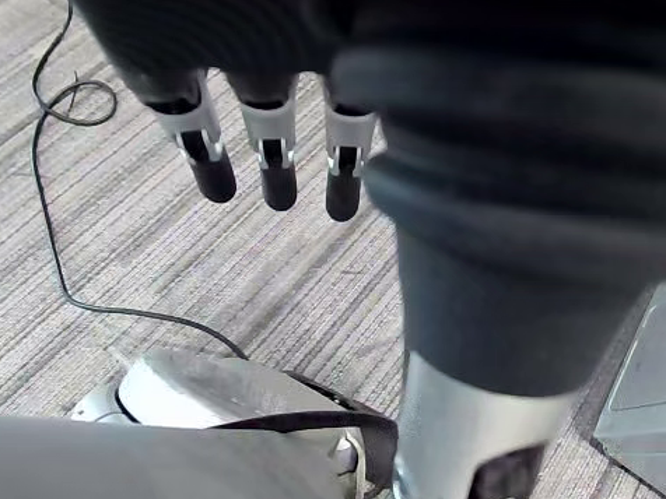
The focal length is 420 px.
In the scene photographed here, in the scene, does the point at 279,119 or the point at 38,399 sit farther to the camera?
the point at 38,399

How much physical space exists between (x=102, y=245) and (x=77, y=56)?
0.322 meters

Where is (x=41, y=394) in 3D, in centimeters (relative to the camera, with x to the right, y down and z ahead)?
(-31.1, 15.5, 44.5)

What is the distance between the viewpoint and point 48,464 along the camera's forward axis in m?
0.090

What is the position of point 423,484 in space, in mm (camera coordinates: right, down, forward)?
(16, 41, 69)

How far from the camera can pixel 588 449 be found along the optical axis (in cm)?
43.7

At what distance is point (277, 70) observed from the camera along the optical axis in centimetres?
6.5

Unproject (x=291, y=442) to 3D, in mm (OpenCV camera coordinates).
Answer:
(-18, 84, 178)

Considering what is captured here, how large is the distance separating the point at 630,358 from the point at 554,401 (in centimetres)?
50.5

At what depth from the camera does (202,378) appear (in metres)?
0.223

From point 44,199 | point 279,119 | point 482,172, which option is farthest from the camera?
point 44,199

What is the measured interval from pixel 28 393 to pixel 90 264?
15.6 cm

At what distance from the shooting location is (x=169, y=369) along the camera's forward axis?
218 millimetres

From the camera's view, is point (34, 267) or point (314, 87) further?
point (314, 87)

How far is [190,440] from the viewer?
3.75 inches

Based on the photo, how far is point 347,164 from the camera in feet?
0.604

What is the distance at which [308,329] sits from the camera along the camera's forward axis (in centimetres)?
48.8

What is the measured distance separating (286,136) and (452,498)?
4.58 inches

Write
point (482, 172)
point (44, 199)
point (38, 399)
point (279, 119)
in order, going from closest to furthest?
point (482, 172) → point (279, 119) → point (38, 399) → point (44, 199)

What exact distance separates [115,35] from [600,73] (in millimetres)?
64

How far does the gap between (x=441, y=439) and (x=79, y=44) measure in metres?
0.801

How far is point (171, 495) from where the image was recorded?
0.256 feet

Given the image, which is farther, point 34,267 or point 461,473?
point 34,267
